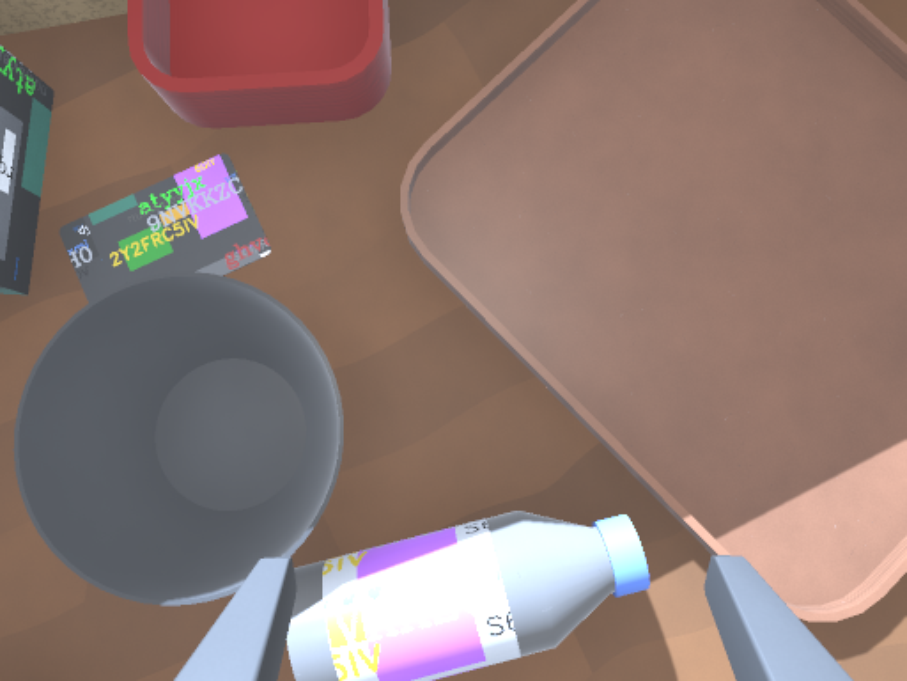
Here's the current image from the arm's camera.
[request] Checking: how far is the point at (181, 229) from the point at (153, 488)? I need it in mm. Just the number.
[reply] 118
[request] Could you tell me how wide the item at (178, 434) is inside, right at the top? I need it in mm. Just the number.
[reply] 116
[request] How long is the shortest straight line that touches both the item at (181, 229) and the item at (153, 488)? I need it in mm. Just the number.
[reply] 30
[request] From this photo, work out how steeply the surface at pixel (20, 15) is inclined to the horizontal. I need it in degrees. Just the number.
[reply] 90
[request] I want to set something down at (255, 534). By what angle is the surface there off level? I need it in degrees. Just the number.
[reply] 65
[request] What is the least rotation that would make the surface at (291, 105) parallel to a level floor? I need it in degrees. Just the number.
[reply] 90
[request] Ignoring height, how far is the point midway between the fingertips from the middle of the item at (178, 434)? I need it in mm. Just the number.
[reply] 114
